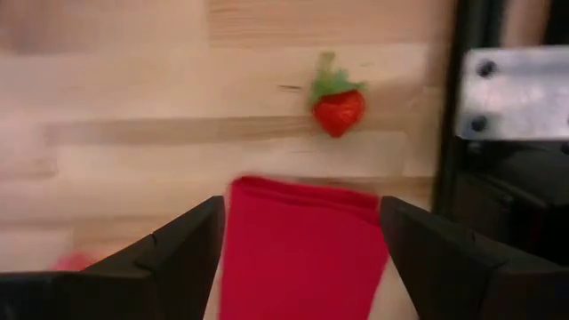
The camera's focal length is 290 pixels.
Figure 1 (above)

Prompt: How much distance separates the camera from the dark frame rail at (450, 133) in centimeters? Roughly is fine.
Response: 18 centimeters.

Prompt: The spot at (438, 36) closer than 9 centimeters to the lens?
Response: No.

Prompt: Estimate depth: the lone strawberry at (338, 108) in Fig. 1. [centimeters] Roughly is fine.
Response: 17 centimeters.

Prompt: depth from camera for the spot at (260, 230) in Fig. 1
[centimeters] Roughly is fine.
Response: 21 centimeters.

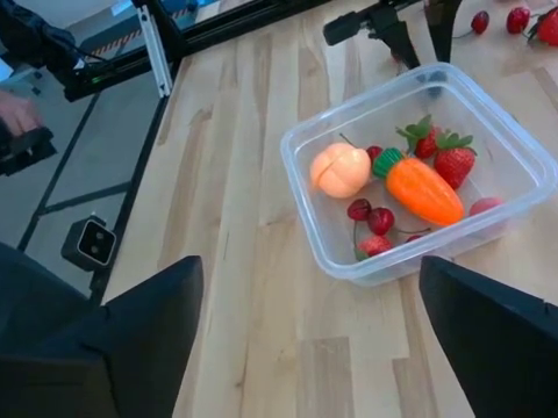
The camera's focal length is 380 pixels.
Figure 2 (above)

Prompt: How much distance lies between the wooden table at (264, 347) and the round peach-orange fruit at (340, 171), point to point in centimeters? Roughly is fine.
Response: 16 centimeters.

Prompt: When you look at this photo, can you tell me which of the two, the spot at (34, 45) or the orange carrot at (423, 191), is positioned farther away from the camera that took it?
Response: The spot at (34, 45).

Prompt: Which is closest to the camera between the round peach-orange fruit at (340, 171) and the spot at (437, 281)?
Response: The spot at (437, 281).

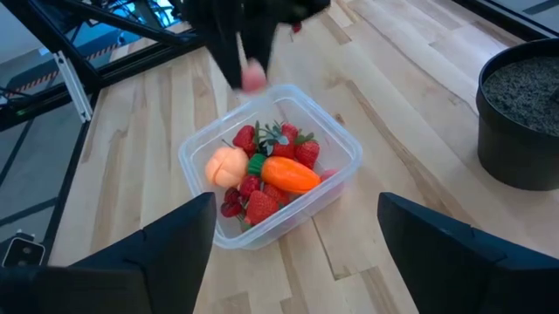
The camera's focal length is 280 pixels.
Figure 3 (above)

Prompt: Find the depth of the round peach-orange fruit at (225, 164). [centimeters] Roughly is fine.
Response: 34 centimeters.

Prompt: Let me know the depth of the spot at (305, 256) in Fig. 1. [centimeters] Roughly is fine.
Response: 22 centimeters.

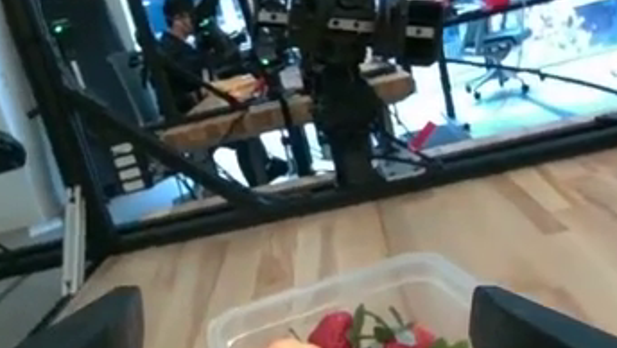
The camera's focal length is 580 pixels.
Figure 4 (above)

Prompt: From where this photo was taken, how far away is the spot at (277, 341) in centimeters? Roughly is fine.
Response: 39 centimeters.

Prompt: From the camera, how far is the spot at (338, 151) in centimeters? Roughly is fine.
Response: 76 centimeters.

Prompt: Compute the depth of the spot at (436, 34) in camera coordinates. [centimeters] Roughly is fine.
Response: 59 centimeters.

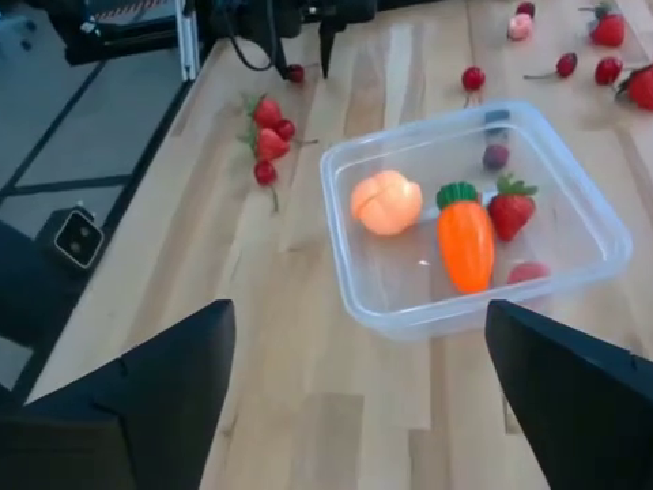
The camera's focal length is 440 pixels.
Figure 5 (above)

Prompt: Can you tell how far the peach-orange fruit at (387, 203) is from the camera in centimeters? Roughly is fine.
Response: 34 centimeters.

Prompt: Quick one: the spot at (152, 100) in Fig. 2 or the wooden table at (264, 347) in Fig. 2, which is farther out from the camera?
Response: The spot at (152, 100) in Fig. 2.

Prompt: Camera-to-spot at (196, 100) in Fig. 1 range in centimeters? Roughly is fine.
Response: 19 centimeters.

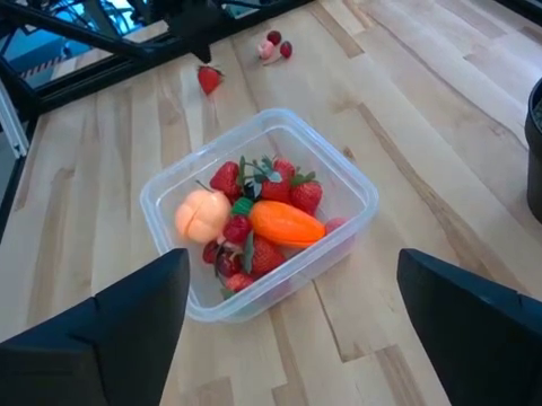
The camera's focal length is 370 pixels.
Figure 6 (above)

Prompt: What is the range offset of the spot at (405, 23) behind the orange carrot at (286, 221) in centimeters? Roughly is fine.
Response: 20 centimeters.

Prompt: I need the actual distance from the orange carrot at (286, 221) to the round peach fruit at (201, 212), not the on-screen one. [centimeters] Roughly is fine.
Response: 8 centimeters.

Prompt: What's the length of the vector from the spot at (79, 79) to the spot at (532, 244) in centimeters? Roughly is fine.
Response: 72 centimeters.

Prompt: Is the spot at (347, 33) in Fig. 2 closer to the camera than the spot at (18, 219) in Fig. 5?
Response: Yes.

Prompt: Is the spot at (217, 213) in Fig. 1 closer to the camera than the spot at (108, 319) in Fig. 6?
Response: No.

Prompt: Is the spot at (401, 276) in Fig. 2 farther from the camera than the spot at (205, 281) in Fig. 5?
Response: No.

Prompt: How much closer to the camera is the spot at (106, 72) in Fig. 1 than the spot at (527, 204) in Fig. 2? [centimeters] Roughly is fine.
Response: 3 centimeters.

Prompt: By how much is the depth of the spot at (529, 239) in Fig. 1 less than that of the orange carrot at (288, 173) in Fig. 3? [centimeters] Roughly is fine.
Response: 20 centimeters.

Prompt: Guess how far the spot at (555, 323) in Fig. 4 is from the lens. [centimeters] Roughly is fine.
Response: 9 centimeters.

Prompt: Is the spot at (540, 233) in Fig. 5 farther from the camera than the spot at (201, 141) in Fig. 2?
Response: No.

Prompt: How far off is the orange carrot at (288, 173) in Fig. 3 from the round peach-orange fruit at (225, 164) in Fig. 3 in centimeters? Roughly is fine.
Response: 8 centimeters.

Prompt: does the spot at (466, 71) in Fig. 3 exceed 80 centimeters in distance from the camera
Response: No.

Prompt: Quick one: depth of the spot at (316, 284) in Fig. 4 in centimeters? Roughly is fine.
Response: 41 centimeters.

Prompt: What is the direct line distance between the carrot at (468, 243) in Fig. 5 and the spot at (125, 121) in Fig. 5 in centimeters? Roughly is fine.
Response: 249 centimeters.

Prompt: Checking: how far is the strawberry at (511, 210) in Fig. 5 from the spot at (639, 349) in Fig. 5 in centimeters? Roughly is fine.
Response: 12 centimeters.

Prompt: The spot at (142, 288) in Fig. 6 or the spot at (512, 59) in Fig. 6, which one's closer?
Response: The spot at (142, 288) in Fig. 6.

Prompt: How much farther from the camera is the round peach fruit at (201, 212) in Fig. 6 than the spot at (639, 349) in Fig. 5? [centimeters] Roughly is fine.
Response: 7 centimeters.

